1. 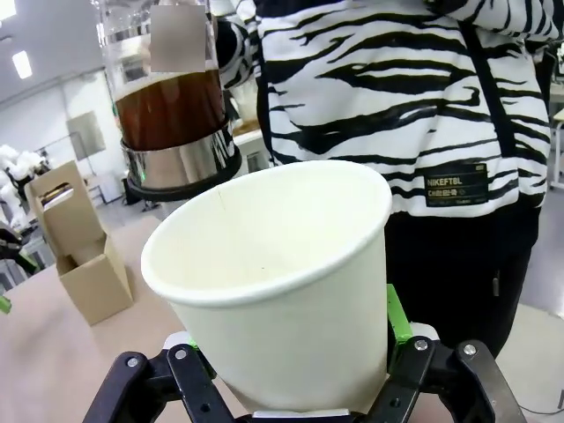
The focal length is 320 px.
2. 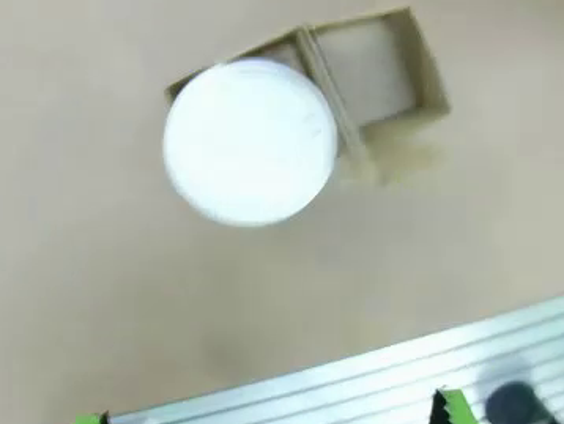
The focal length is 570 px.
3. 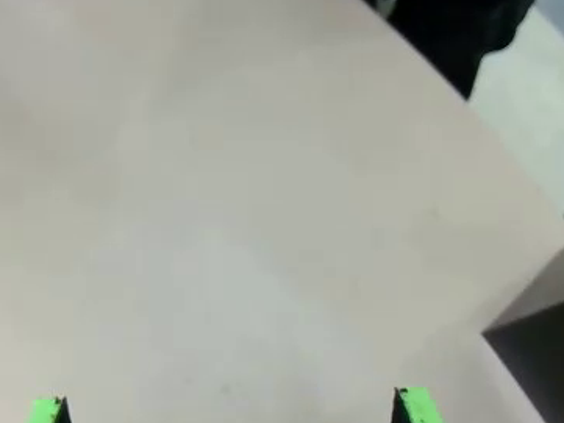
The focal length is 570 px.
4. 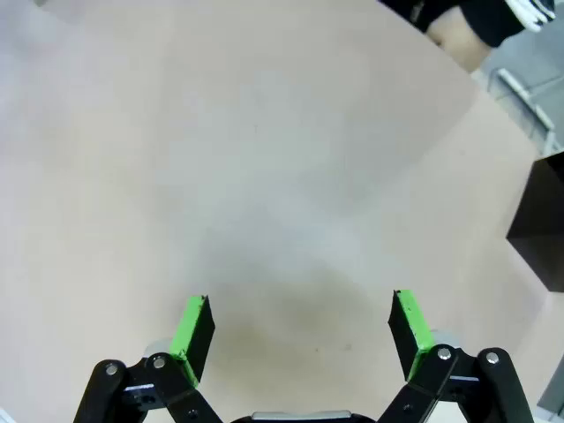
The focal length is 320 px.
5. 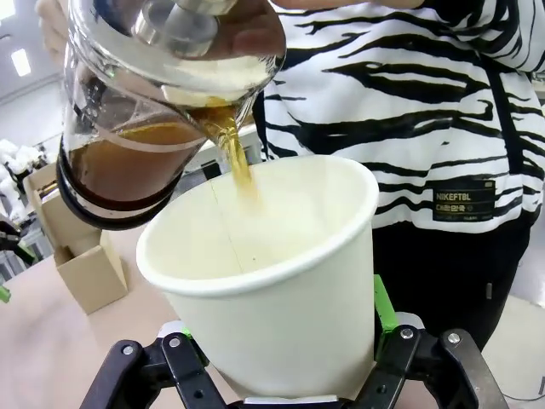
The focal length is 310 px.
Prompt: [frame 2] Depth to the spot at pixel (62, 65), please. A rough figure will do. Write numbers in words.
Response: forty-five centimetres

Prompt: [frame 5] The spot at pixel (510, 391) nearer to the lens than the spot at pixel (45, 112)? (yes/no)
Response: yes

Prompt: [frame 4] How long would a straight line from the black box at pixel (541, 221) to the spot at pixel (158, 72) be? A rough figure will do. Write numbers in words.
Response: thirty-eight centimetres

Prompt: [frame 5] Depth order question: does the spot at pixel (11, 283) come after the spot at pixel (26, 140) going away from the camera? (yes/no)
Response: no

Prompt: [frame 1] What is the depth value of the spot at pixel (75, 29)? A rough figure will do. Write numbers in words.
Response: two hundred seventy-eight centimetres

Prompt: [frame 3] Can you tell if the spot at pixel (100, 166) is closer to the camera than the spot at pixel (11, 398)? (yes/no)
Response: no

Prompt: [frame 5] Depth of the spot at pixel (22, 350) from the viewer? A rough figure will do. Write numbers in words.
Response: thirty-four centimetres

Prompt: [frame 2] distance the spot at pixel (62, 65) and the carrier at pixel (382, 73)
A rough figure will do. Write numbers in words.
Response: twenty-seven centimetres

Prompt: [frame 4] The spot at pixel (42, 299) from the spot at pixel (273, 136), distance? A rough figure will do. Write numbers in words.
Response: twenty-five centimetres

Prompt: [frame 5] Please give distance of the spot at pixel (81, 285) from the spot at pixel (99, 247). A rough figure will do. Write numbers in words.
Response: seven centimetres

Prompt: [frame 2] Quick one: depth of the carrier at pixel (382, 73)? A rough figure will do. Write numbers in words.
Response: forty-six centimetres

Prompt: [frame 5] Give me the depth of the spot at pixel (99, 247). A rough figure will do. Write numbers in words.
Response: forty centimetres

